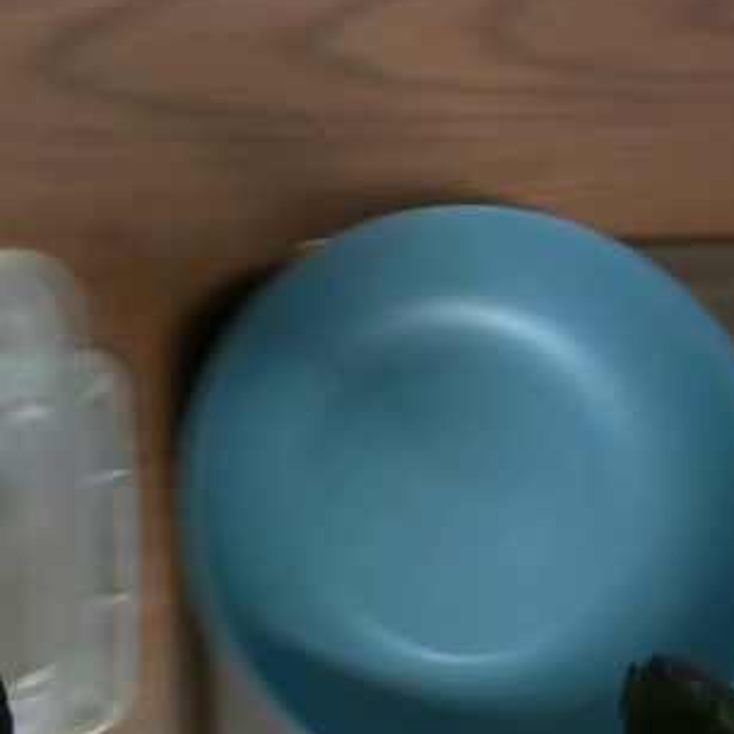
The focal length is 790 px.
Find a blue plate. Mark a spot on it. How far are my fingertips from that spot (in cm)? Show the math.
Where the fingertips would meet: at (304, 699), depth ~ 9.5 cm
Blue plate: at (489, 506), depth ~ 30.3 cm
Ahead = object depth - fingertip depth = 30.3 - 9.5 = 20.8 cm
Right of the fingertips ~ 7.0 cm
Down from the fingertips ~ -0.1 cm
Distance = sqrt(ahead**2 + right**2 + down**2) = sqrt(20.8**2 + 7.0**2 + (-0.1)**2) = 21.9 cm
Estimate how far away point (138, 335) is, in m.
0.313
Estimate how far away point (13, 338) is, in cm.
30.1
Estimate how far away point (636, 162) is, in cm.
35.0
